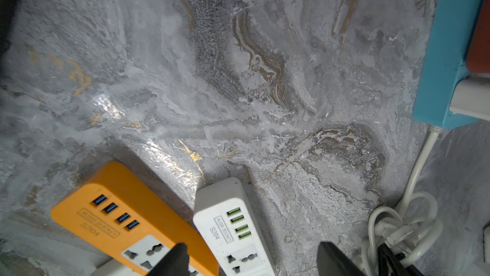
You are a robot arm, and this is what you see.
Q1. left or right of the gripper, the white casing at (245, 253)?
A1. Left.

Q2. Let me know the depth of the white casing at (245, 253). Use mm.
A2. 193mm.

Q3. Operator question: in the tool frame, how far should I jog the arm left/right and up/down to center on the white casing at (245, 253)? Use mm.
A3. Left: 10mm, down: 89mm.

